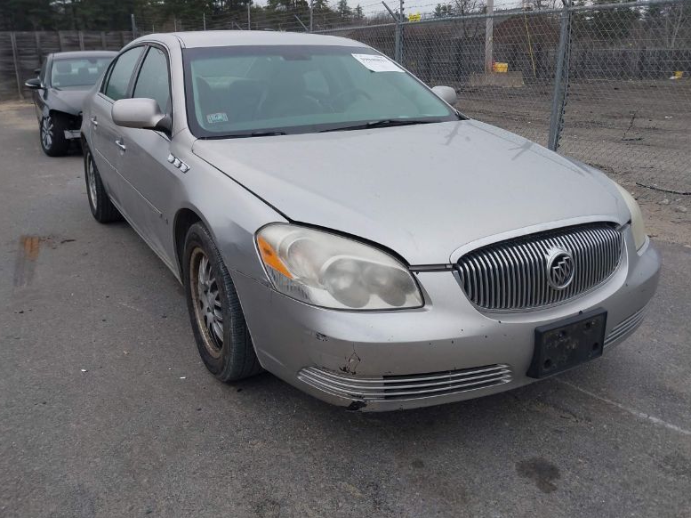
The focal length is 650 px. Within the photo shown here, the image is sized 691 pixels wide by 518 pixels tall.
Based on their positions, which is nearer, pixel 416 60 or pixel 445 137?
pixel 445 137

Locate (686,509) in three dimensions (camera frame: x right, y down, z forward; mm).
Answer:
(1170, 860, 2239)

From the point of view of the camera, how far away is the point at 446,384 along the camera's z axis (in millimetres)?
2318

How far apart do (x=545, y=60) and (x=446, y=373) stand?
30.2ft

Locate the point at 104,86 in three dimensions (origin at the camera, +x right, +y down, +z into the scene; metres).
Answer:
(-2.00, -1.43, 5.35)

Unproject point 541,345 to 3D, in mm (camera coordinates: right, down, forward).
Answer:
(710, 314, 2357)

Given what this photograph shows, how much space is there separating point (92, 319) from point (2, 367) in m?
0.67

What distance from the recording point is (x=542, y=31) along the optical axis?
9927 millimetres

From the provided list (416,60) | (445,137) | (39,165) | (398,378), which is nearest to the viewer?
(398,378)

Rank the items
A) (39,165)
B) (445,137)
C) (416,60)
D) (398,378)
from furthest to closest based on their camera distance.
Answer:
(416,60)
(39,165)
(445,137)
(398,378)

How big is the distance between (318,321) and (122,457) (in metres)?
0.99

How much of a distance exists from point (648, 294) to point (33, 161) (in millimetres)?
8783

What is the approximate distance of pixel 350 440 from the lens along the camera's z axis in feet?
8.69

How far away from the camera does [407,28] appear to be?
10.5 metres

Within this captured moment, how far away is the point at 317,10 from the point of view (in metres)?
18.9

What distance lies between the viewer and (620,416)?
2806 millimetres

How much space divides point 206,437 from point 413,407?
88 centimetres

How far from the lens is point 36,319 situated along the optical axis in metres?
3.81

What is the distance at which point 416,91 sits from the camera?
4.09m

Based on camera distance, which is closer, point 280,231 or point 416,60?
point 280,231

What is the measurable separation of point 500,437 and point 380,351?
0.79 m

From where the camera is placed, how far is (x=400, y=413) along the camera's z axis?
9.28ft

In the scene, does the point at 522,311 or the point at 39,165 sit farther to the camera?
the point at 39,165
